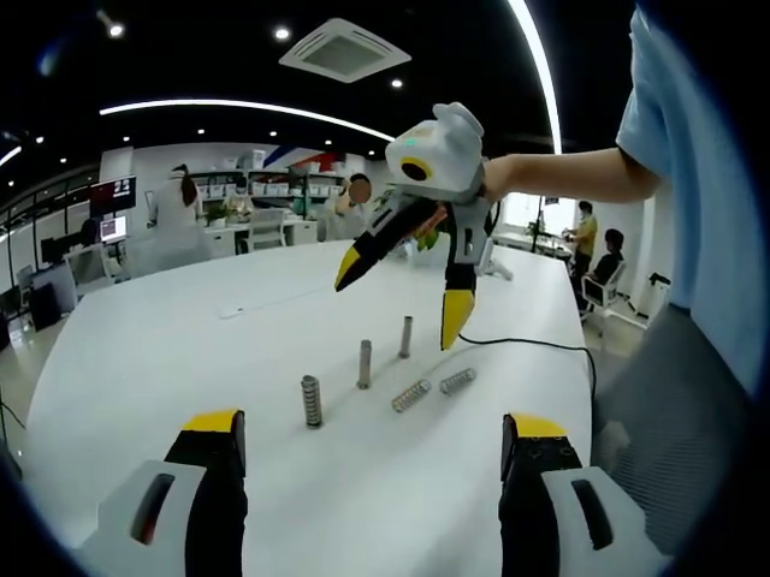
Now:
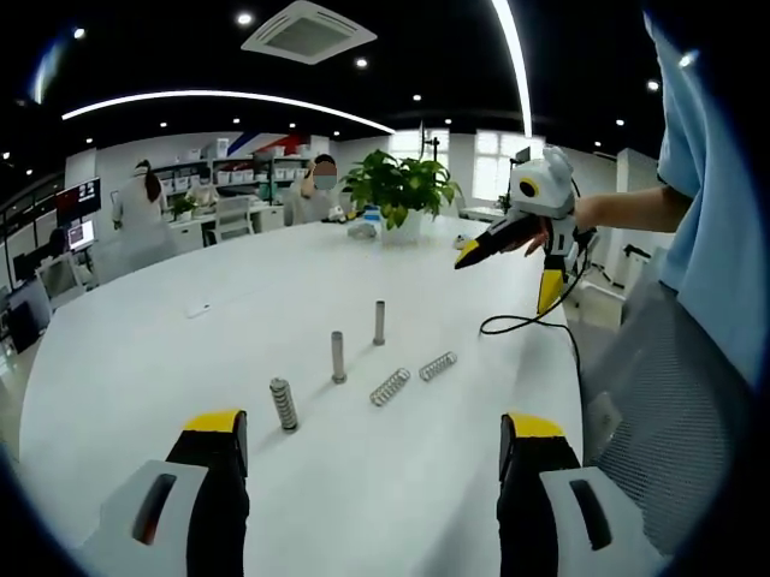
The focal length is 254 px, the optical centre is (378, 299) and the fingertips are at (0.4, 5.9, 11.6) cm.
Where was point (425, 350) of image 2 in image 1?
[447, 365]
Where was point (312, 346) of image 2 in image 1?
[340, 352]
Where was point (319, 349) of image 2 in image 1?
[347, 355]
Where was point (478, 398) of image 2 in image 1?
[492, 413]
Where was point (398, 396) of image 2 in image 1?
[418, 404]
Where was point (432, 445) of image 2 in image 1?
[446, 451]
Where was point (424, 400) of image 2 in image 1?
[442, 411]
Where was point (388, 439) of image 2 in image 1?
[405, 442]
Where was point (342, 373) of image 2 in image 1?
[367, 379]
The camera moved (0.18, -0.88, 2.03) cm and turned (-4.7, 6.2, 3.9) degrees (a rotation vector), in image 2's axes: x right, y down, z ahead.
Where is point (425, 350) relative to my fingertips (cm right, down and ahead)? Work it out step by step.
In image 1: (447, 365)
Lens distortion: too large to triangulate
Estimated depth ~ 31.6 cm
Right of the camera ~ 6.0 cm
Down from the camera ~ 6.5 cm
From the fingertips = (right, down, depth) - fingertips = (6.0, 6.5, 31.6) - (0.4, 5.9, 11.6) = (5.6, 0.6, 20.0) cm
Would the fingertips close on that exact spot? no
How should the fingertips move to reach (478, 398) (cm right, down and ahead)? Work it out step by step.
In image 1: (492, 413)
Lens distortion: too large to triangulate
Estimated depth ~ 23.5 cm
Right of the camera ~ 10.4 cm
Down from the camera ~ 10.3 cm
From the fingertips = (right, down, depth) - fingertips = (10.4, 10.3, 23.5) - (0.4, 5.9, 11.6) = (10.0, 4.4, 11.9) cm
Would the fingertips close on that exact spot? no
